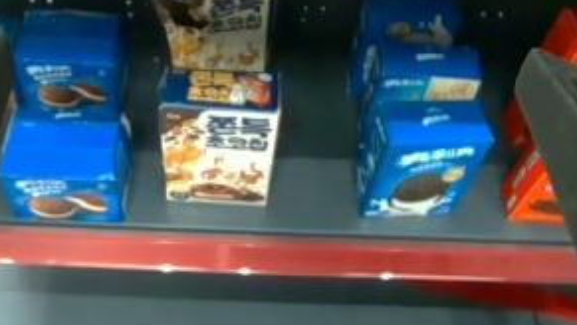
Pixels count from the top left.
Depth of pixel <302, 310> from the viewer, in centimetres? 105.3 cm
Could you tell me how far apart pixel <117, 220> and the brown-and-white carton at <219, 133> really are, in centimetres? 15.2 cm
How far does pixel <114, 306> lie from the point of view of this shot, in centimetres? 100.5 cm
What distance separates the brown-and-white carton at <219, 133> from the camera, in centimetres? 58.7 cm
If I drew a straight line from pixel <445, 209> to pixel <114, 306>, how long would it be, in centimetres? 55.8 cm
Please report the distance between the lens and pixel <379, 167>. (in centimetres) 63.3 cm
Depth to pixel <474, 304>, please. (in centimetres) 110.2 cm
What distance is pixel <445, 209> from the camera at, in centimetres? 70.0 cm
